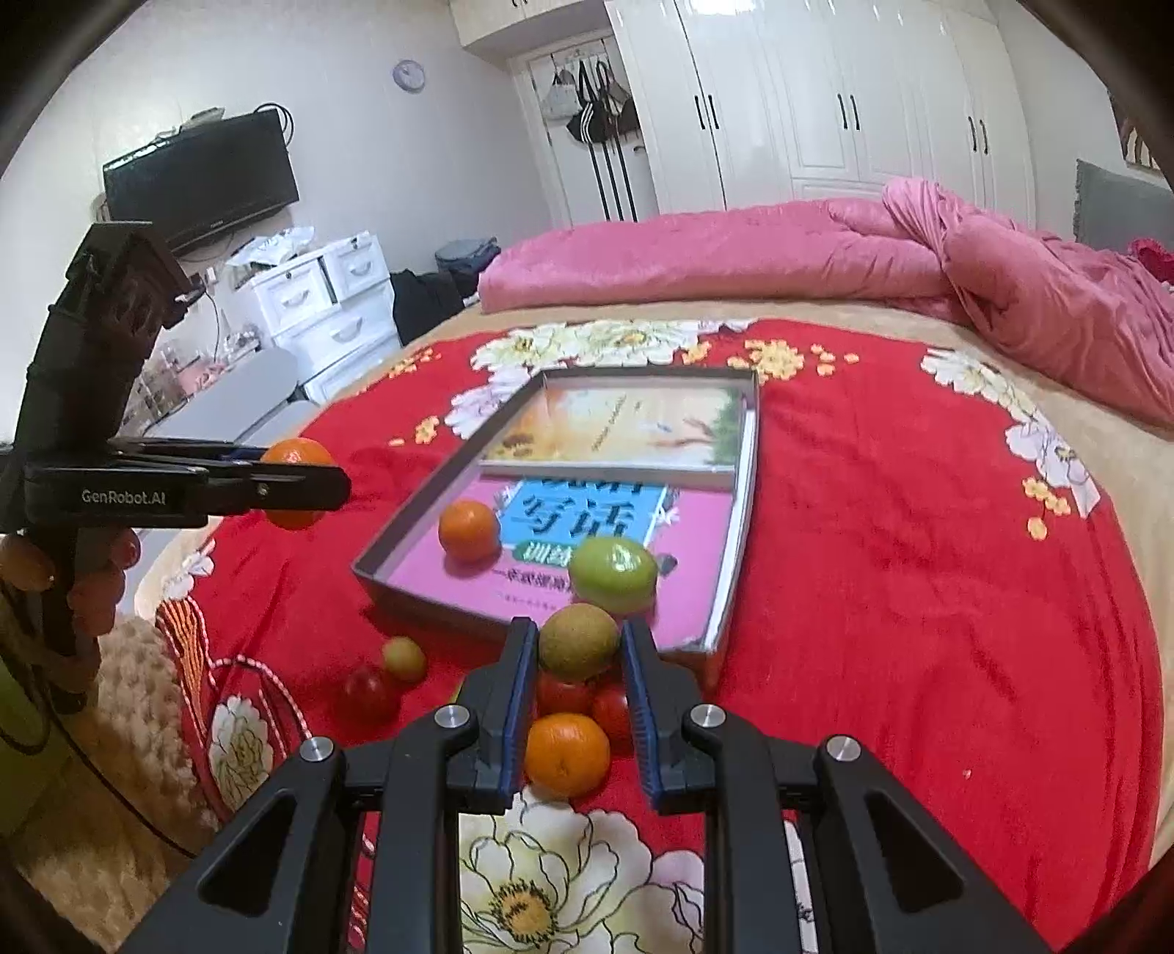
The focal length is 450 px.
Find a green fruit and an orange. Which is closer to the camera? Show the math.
Green fruit: at (580, 637), depth ≈ 11.4 cm
Orange: at (569, 753), depth ≈ 17.0 cm
Depths: 11.4 < 17.0
Closer to the camera: green fruit
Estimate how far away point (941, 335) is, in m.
0.448
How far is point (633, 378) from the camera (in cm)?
43.4
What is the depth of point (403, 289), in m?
1.520
